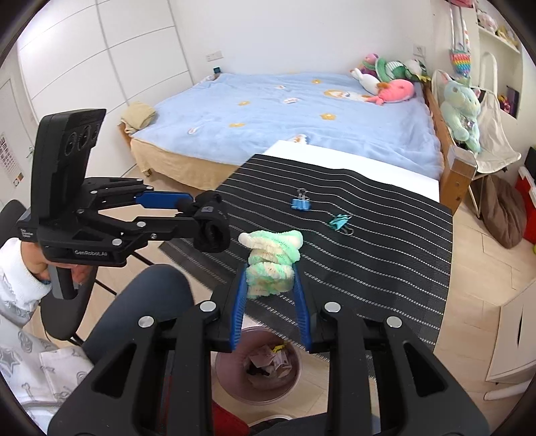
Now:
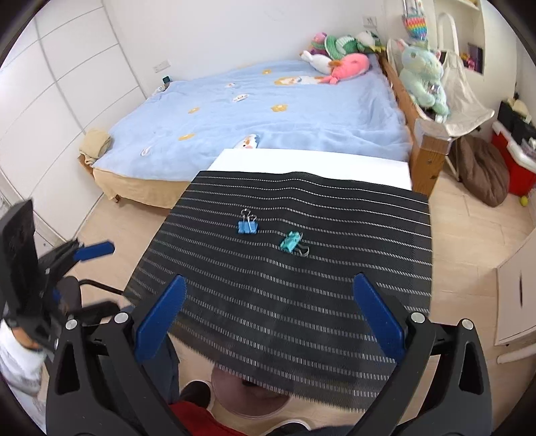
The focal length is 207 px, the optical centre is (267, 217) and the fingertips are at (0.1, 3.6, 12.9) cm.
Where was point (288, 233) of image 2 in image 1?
[337, 215]
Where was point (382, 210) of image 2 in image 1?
[416, 213]
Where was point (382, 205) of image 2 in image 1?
[415, 209]
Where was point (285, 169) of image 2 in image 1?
[336, 166]
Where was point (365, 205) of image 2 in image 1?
[402, 206]
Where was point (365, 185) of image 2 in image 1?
[403, 191]
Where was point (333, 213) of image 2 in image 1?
[375, 207]
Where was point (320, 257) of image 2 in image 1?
[361, 238]
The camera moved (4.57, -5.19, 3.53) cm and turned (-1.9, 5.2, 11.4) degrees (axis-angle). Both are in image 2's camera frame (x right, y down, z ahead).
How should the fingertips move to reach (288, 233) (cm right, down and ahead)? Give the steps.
In image 1: (337, 215)
Lens distortion: small
Without the rotation = (337, 215) rotated by (1.9, -5.2, -11.4) degrees = (314, 197)
Disparity in y = 197 - 233 = -36 px
Pixels from centre = 197 - 217 = -20 px
Depth = (focal length * move down - pixels from centre * move ahead) / disparity = (207 * (-5.19) - (-20) * 3.53) / (-36) = (-1074.33 - (-70.6)) / (-36) = -1003.73 / (-36) = 27.9 cm
Right of the camera = (x - centre x) * depth / focal length = (288 - 267) * 27.9 / 207 = 2.8 cm
Down from the camera = (y - centre y) * depth / focal length = (233 - 217) * 27.9 / 207 = 2.2 cm
From the fingertips = (right, down, depth) - fingertips = (2.8, 2.2, 27.9) - (0.1, 3.6, 12.9) = (2.7, -1.4, 15.0) cm
Is that point where the fingertips would close? no
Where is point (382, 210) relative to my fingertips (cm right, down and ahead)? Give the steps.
In image 1: (416, 213)
Lens distortion: too large to triangulate
Depth by eye: about 25.4 cm
Right of the camera: about 15.9 cm
Down from the camera: about -1.0 cm
From the fingertips = (right, down, depth) - fingertips = (15.9, -1.0, 25.4) - (0.1, 3.6, 12.9) = (15.8, -4.6, 12.5) cm
Is that point where the fingertips would close? no
